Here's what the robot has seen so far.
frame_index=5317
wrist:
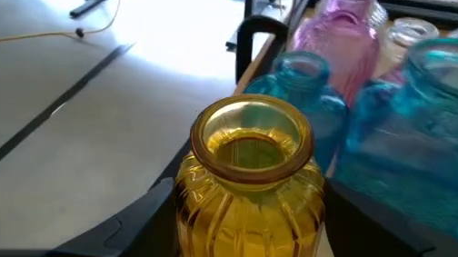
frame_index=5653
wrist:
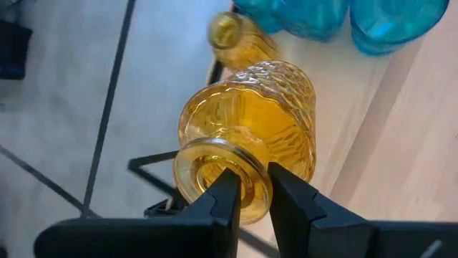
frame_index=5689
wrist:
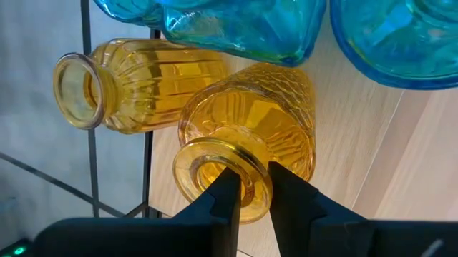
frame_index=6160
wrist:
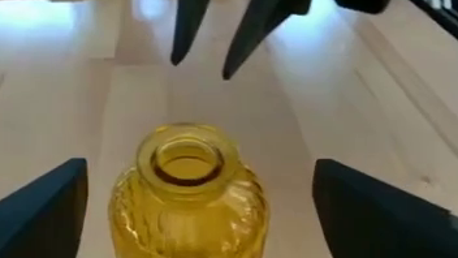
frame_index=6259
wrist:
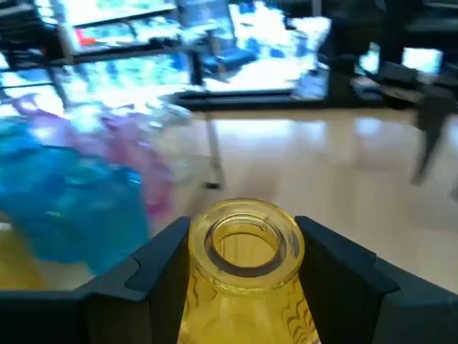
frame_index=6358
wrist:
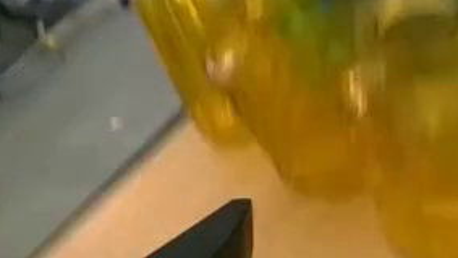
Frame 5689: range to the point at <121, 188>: 64.0 inches.
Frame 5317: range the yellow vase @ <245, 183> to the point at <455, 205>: 4.8 inches.
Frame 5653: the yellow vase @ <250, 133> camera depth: 4.2 inches.
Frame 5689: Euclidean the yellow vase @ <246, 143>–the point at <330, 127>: 3.9 inches.
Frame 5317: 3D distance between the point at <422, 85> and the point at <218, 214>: 4.0 inches.
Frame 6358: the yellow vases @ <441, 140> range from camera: 5.7 inches.
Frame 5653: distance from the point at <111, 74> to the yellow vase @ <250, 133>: 70.8 inches.
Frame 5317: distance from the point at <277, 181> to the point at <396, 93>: 3.8 inches.
